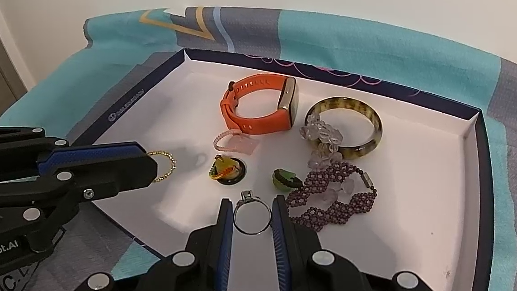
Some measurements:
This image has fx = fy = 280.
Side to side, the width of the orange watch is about 0.062 metres.
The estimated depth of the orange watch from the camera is 0.207 metres.
